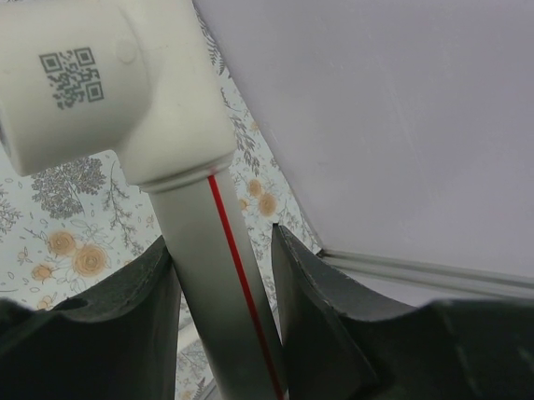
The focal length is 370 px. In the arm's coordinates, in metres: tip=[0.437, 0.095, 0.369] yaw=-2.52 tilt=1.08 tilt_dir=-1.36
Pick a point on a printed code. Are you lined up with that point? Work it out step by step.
Printed code: pixel (72, 71)
Spot straight below the gripper: (47, 220)
Gap right in the picture: about -0.071 m (measured in the arm's xy plane; from this camera angle, the point appears right of the landing spot)
Gap up in the picture: about 0.038 m
Picture right, in the arm's axes = (cos(yaw), sin(yaw)) = (cos(-2.52), sin(-2.52)) = (-0.813, -0.582)
Picture up, in the arm's axes = (-sin(yaw), cos(yaw)) = (0.582, -0.813)
Move = gap right * picture right + gap up * picture up = -0.071 * (-0.813, -0.582) + 0.038 * (0.582, -0.813) = (0.080, 0.010) m
Goal = tip + move = (0.437, 0.095) + (0.080, 0.010) = (0.517, 0.105) m
Length of the move = sqrt(0.080^2 + 0.010^2) = 0.081 m
Lined up (within 0.02 m)? 0.081 >= 0.02, so no
